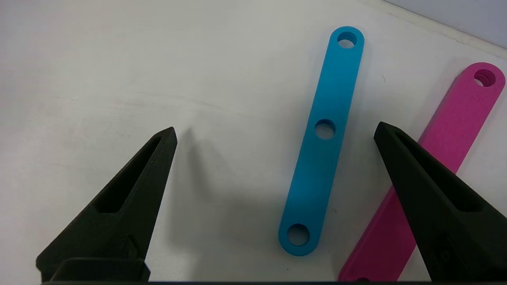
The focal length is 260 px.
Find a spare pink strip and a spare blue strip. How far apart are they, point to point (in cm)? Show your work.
Spare pink strip: at (451, 134), depth ~ 11.8 cm
Spare blue strip: at (323, 147), depth ~ 12.1 cm
Offset across the image ~ 5.9 cm
Depth offset = 12.1 - 11.8 = 0.3 cm
Distance = sqrt(offset across the image**2 + depth offset**2) = sqrt(5.9**2 + 0.3**2) = 5.9 cm
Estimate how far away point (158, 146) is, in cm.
10.8
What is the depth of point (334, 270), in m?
0.11
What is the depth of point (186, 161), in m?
0.13
